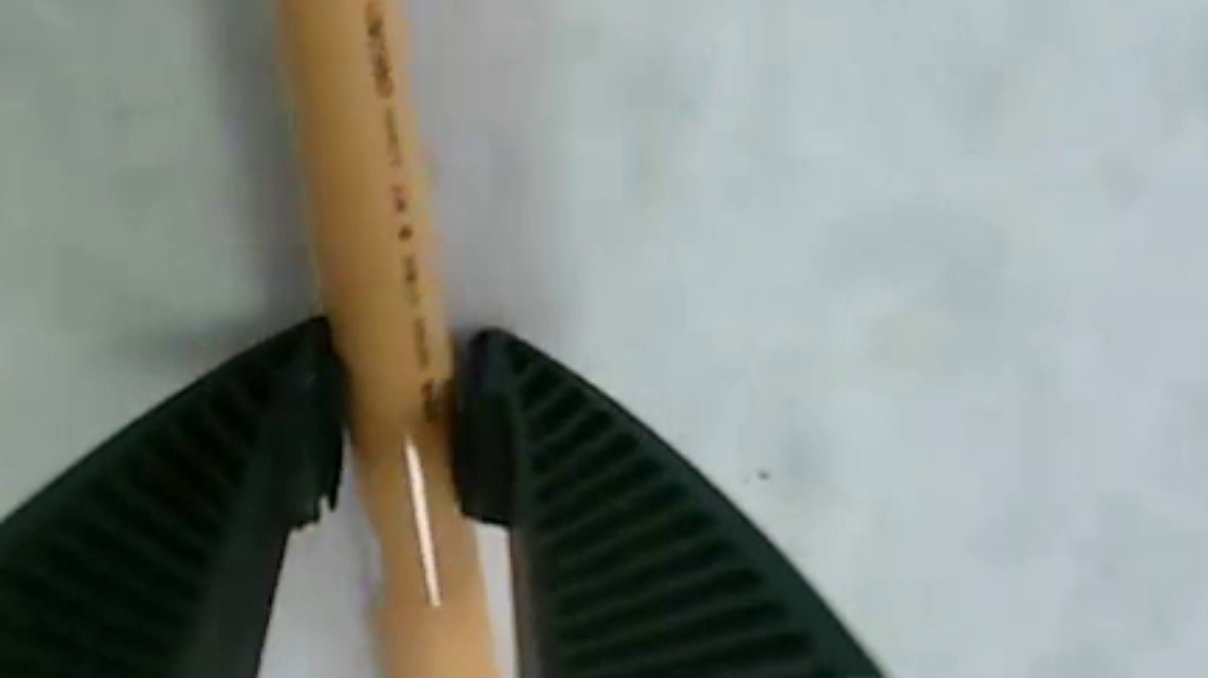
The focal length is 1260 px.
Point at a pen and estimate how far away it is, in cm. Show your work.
Location: (348, 99)
Opposite edges: (321, 296), (438, 279)
Span in pixels = √((438 − 321)² + (296 − 279)²) = 118 px
Real span ≈ 1.2 cm
Distance from the camera = focal length × real span ÷ span in pixels = 1260 × 1.2 ÷ 118 = 12.8 cm
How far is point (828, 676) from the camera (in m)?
0.084
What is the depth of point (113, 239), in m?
0.127
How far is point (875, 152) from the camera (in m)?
0.125
